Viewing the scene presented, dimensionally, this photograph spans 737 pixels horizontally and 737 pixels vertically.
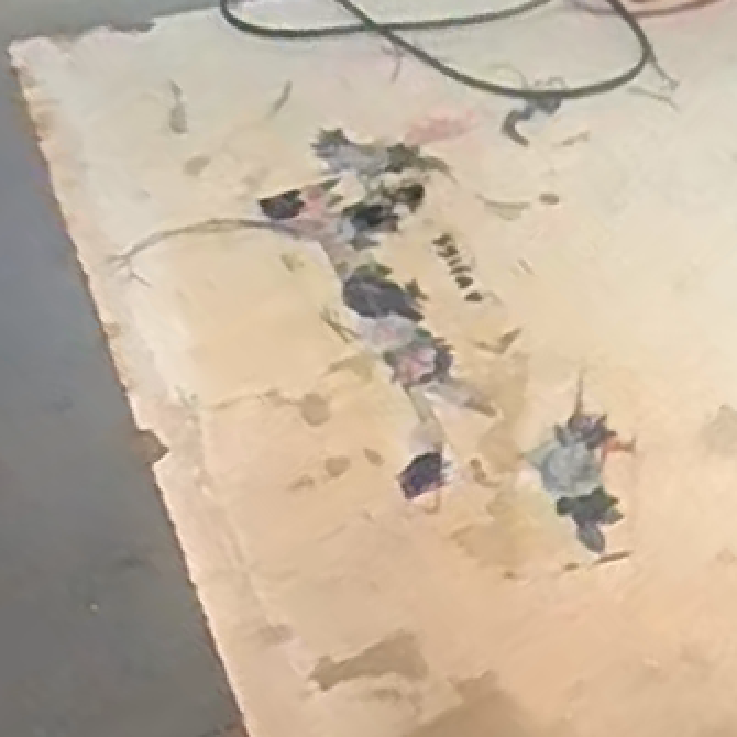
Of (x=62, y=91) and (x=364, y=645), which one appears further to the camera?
(x=62, y=91)

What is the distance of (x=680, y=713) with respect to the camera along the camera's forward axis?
1.301 feet

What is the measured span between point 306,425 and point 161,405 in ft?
0.191

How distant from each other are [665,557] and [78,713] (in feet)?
2.511

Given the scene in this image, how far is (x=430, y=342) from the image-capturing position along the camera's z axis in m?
0.516

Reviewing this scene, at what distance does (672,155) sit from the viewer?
590mm

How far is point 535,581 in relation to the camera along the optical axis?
43.5 centimetres

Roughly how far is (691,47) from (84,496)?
1.708ft

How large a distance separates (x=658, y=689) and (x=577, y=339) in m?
0.162

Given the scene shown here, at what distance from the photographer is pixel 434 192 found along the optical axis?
0.580 meters

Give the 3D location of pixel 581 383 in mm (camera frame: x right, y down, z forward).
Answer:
(87, 6, 495)

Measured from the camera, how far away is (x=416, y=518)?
0.454 metres

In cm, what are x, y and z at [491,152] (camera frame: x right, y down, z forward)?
(6.0, -10.5, 59.8)

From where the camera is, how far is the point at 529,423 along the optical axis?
48.2cm

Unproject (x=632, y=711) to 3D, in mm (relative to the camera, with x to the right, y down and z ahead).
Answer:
(86, 112, 398)

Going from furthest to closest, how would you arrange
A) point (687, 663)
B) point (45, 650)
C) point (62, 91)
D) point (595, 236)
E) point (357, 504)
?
point (45, 650)
point (62, 91)
point (595, 236)
point (357, 504)
point (687, 663)

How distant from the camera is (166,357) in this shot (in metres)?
0.517

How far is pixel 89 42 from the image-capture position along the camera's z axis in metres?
0.659

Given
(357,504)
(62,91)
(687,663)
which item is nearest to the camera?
(687,663)

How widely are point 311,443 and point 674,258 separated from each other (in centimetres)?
18.6

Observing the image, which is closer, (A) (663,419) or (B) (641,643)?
(B) (641,643)

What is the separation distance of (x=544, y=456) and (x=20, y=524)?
21.09 inches

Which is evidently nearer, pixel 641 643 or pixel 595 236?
pixel 641 643
